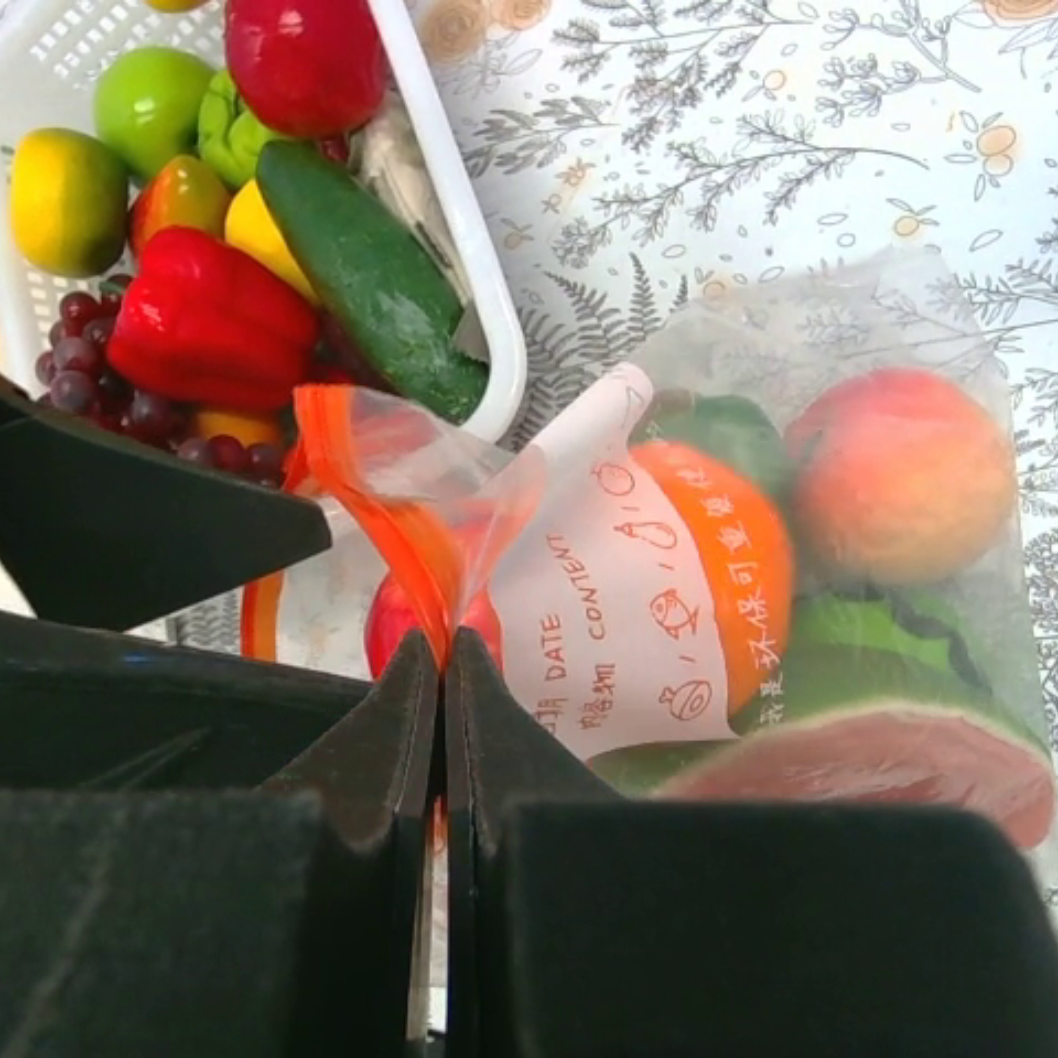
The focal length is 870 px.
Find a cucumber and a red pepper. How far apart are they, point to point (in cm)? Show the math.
Cucumber: at (371, 274), depth ~ 34.2 cm
Red pepper: at (210, 329), depth ~ 38.2 cm
Gap across the image ~ 7.6 cm
Depth gap = 38.2 - 34.2 = 4.0 cm
Distance = sqrt(gap across the image**2 + depth gap**2) = sqrt(7.6**2 + 4.0**2) = 8.6 cm
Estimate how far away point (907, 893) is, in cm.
3.1
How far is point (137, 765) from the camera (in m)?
0.132
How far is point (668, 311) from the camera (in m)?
0.393
